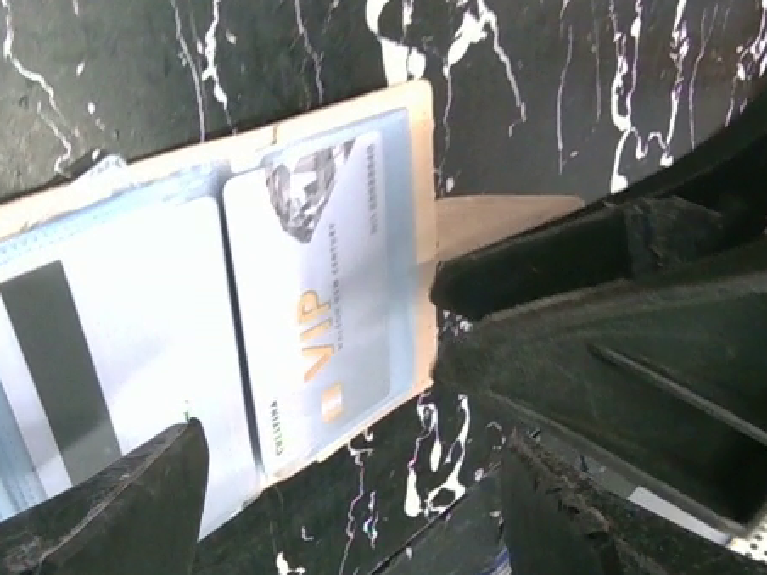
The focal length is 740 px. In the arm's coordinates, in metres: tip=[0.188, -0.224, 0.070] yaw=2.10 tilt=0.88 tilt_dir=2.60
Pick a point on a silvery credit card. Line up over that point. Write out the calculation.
Silvery credit card: at (319, 301)
Spot straight below the gripper: (206, 359)
Offset right in the picture ≈ 0.038 m
Offset up in the picture ≈ 0.002 m
Picture right, in the arm's axes = (cos(yaw), sin(yaw)) = (cos(2.10), sin(2.10)) = (-0.505, 0.863)
Picture up, in the arm's axes = (-sin(yaw), cos(yaw)) = (-0.863, -0.505)
Move = offset right × picture right + offset up × picture up = 0.038 × (-0.505, 0.863) + 0.002 × (-0.863, -0.505) = (-0.021, 0.032) m
Goal = tip + move = (0.188, -0.224) + (-0.021, 0.032) = (0.167, -0.192) m
Length of the move = √((-0.021)² + 0.032²) = 0.038 m
Lined up to begin with (within 0.02 m)? 0.038 ≥ 0.02, so no
